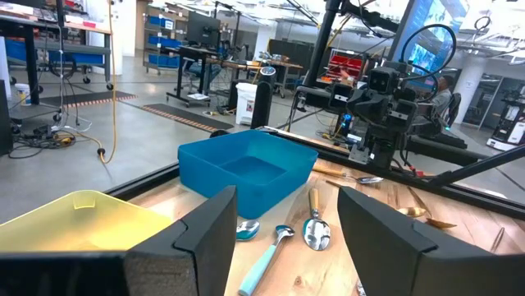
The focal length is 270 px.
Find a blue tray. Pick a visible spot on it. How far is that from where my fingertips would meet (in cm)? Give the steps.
Where the fingertips would meet: pixel (289, 197), depth: about 11.0 cm
Blue tray: pixel (250, 159), depth: about 65.3 cm
Ahead = object depth - fingertip depth = 65.3 - 11.0 = 54.3 cm
Right of the fingertips: about -4.5 cm
Down from the fingertips: about 0.4 cm
Total distance = sqrt(ahead^2 + right^2 + down^2) = sqrt(54.3^2 + (-4.5)^2 + 0.4^2) = 54.5 cm
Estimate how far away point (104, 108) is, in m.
3.64
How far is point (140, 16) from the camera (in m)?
5.73
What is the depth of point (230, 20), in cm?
537.3
